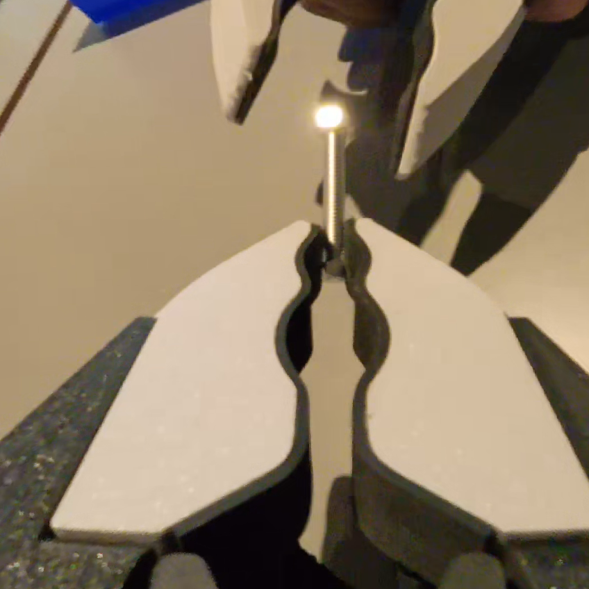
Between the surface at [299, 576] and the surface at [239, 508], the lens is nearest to the surface at [239, 508].
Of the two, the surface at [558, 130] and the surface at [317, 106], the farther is the surface at [317, 106].
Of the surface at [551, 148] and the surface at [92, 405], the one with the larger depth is the surface at [551, 148].
